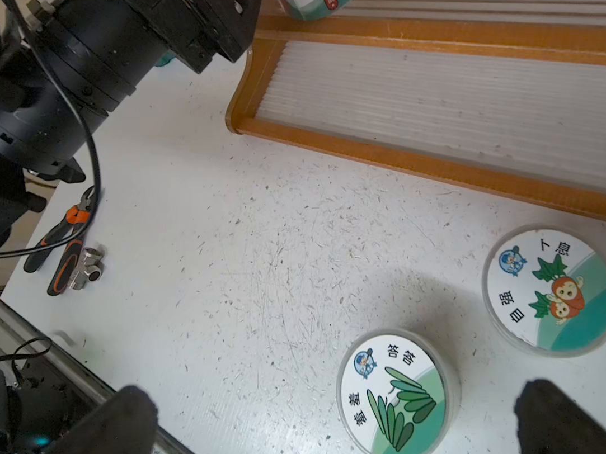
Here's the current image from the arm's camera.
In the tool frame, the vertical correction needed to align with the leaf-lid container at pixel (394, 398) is 15.1 cm down.
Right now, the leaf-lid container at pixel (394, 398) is 19.5 cm from the gripper tips.
